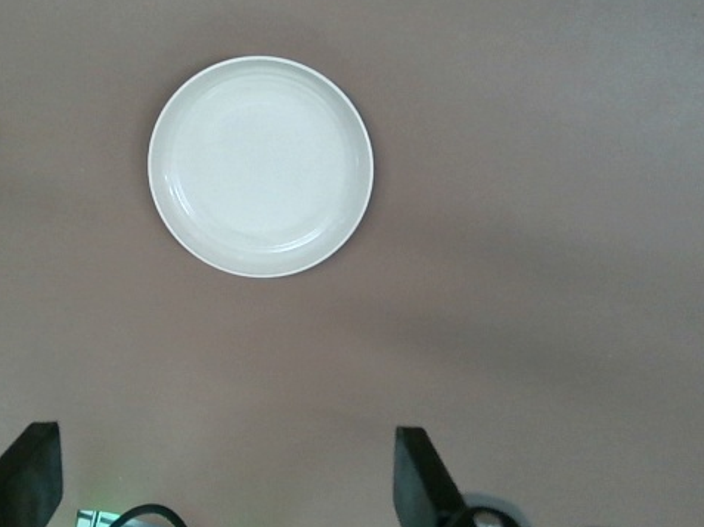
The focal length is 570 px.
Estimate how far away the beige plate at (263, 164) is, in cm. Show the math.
True size ≈ 19.9 cm
Opposite edges: (148, 167), (374, 167)
Size in pixels = 374 - 148 = 226 px
Depth = focal length × true size / size in pixels = 570 × 19.9 / 226 = 50.2 cm
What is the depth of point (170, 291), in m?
0.571
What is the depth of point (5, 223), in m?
0.560
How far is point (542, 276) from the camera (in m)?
0.540
